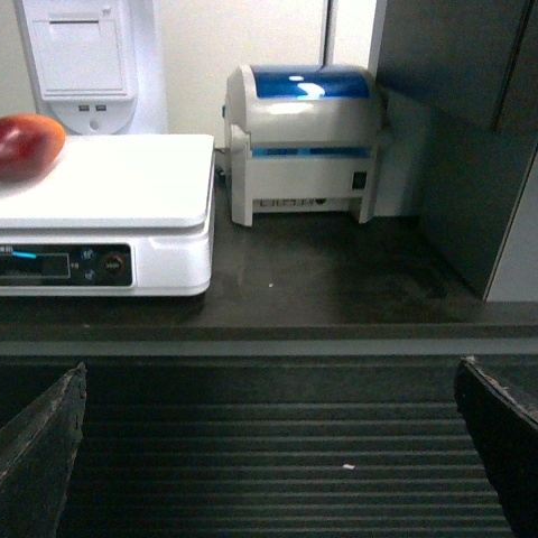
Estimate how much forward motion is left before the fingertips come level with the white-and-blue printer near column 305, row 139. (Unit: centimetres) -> 42.5
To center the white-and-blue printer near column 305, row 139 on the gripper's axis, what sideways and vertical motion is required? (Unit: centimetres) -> right: 7.5, then down: 4.4
